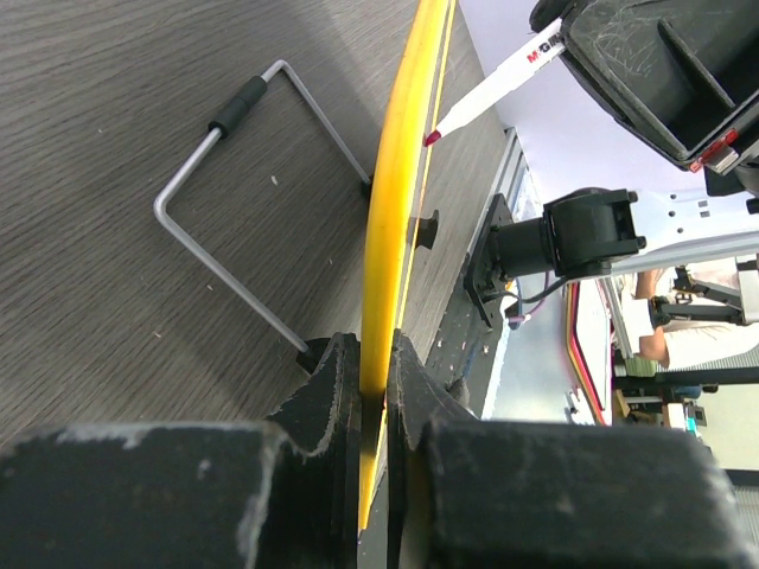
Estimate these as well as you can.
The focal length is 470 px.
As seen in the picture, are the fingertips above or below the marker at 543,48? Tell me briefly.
The fingertips appear below the marker at 543,48 in the picture.
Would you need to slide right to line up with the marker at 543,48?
Yes
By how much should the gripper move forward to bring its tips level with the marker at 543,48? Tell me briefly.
The remaining forward travel before the fingers are even with the marker at 543,48 is 8.5cm.
